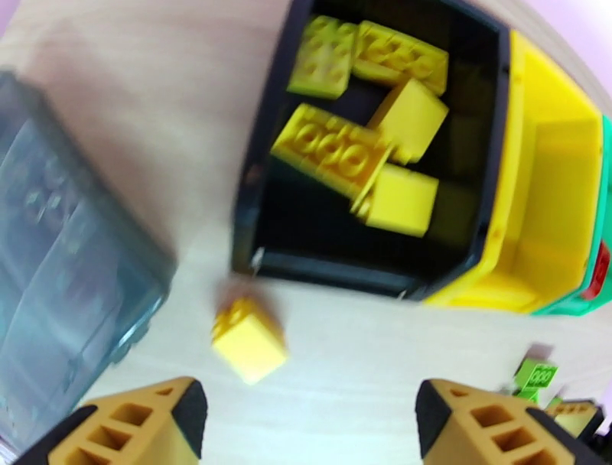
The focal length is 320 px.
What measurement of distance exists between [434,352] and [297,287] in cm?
13.4

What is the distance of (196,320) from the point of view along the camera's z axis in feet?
0.68

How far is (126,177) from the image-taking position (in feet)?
0.59

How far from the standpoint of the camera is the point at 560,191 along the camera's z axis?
0.635 ft

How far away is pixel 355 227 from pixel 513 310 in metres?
0.15

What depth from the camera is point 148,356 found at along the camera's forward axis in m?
0.21

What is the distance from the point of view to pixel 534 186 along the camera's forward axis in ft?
0.73

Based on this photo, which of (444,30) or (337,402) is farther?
(337,402)

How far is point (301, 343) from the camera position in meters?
0.22

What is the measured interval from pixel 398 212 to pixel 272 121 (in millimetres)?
95

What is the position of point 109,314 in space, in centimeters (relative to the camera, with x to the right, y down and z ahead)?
(-10.4, 3.9, 13.9)

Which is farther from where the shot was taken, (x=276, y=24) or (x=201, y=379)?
(x=201, y=379)

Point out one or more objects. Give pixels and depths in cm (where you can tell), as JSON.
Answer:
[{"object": "dark grey segmented tray", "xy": [69, 252], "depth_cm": 12.9}, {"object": "black bin", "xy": [329, 269], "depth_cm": 16.9}, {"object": "green bin", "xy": [581, 304]}, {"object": "yellow bin", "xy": [551, 191], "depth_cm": 20.4}]

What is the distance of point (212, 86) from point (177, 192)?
0.233 feet

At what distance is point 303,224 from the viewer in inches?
8.01

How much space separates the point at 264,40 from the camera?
0.18 meters

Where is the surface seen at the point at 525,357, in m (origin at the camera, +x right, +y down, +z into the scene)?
(0.242, 0.132, 0.275)

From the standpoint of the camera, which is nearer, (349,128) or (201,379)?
(349,128)
